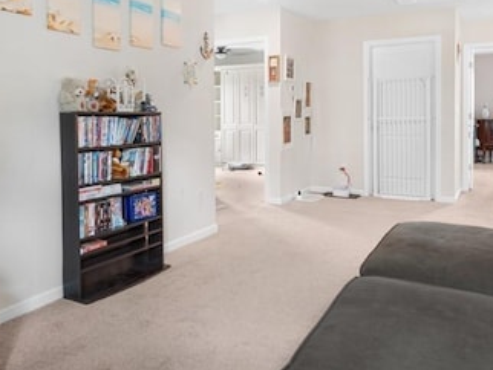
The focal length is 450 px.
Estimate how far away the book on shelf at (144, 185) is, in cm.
339.7
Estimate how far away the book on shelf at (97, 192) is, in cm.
303.1
